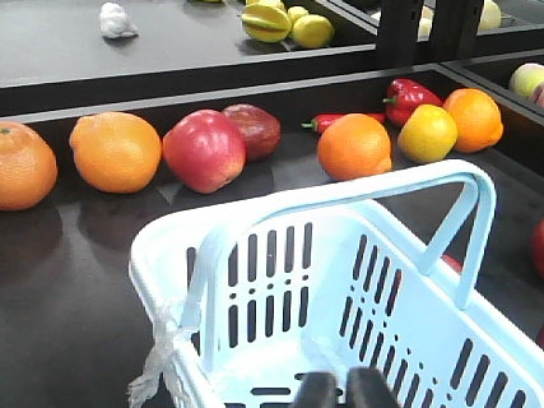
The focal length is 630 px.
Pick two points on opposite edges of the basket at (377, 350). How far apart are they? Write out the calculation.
Physical size ≈ 23.3 cm
Endpoints: (170, 389), (513, 325)
Apparent size = √((513 - 170)² + (389 - 325)²) = 349 px
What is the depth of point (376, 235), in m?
0.485
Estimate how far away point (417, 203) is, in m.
0.801
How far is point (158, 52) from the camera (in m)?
1.103
